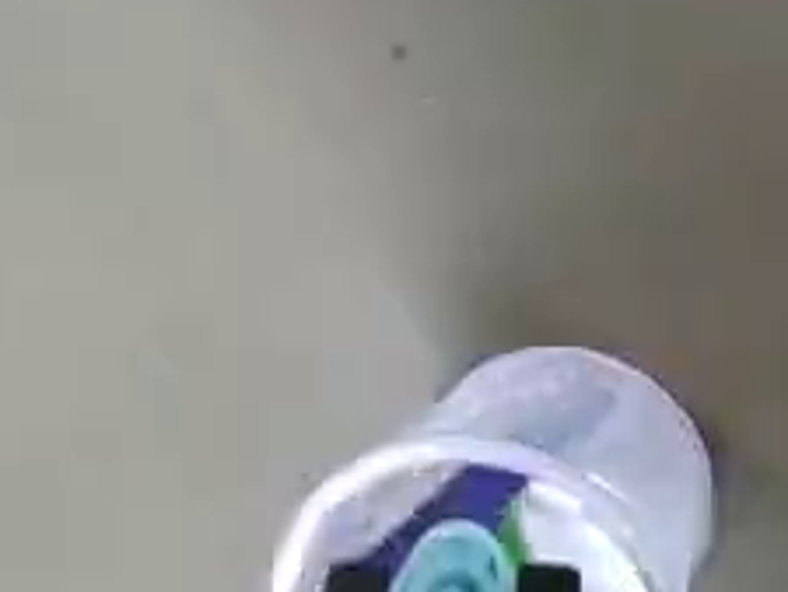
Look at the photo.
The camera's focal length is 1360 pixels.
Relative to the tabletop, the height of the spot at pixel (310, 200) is 0.000m.
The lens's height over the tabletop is 0.361m.
